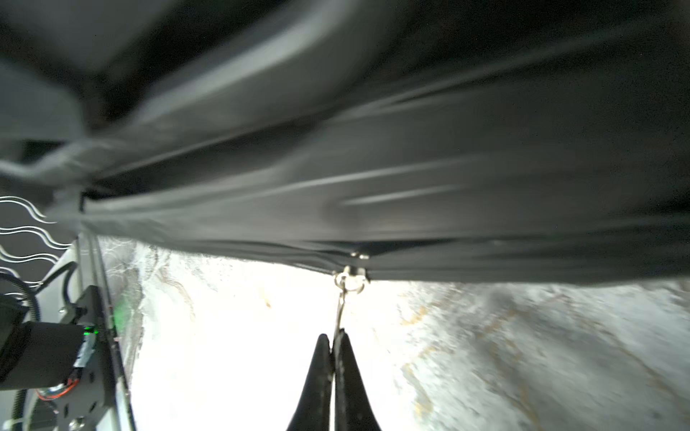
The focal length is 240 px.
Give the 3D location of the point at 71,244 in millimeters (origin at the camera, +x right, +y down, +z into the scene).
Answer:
(-543, 59, 492)

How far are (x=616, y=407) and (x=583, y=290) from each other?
0.050 m

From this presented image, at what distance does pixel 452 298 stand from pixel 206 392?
0.223 m

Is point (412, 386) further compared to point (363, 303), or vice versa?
point (363, 303)

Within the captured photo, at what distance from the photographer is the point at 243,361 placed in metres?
0.211

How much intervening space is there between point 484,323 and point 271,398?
16.3cm

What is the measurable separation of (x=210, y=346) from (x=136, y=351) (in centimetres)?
12.2

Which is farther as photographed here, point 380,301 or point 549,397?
point 380,301

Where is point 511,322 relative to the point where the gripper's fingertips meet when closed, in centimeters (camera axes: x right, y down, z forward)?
(10.2, 1.0, 4.8)

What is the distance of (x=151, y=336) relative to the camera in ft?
0.908

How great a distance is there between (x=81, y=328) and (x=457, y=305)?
0.442 metres

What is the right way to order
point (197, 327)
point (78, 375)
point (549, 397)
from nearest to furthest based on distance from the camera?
point (549, 397) < point (197, 327) < point (78, 375)

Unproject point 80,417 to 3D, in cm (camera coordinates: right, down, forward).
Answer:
(-27.3, 20.2, 25.5)

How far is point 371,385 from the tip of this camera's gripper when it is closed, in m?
0.090

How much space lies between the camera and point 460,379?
143mm

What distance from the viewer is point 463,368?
0.472 feet

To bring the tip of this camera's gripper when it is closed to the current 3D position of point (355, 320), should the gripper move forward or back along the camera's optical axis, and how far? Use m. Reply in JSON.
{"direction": "forward", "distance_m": 0.088}

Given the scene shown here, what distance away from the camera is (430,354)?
6.06 inches

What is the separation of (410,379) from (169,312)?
27.3 centimetres

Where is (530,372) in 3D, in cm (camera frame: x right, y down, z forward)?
(10.5, 8.1, 13.1)

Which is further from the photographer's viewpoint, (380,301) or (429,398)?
(380,301)

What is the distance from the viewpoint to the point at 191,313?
0.263m

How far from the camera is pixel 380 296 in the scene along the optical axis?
182mm

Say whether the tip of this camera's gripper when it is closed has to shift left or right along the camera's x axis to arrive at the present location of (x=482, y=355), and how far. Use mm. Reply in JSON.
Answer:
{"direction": "right", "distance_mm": 85}

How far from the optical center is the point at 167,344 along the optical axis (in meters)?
0.260

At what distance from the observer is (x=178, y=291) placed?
287 mm

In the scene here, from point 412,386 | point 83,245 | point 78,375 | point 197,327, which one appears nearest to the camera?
point 412,386
